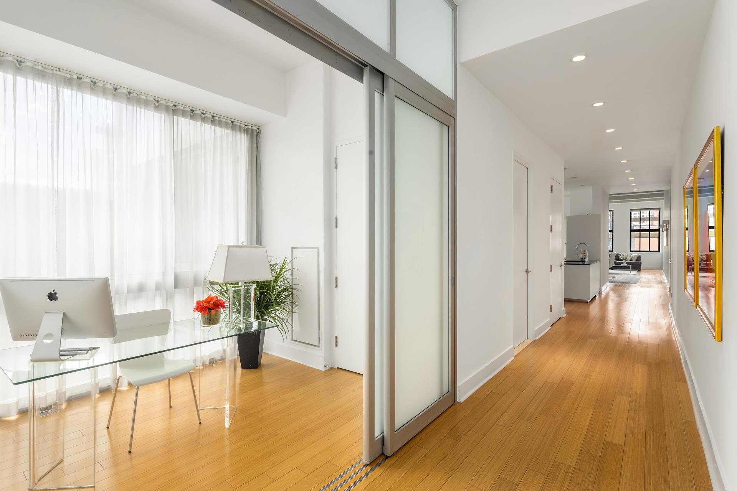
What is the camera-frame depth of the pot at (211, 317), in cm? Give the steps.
Opposite edges: (200, 317), (221, 317)
Physical size across the line of sight ≈ 16.3 cm
Size in pixels = 221 − 200 = 21 px
Focal length ≈ 350 px
Depth = focal length × physical size / size in pixels = 350 × 16.3 / 21 = 271.7 cm
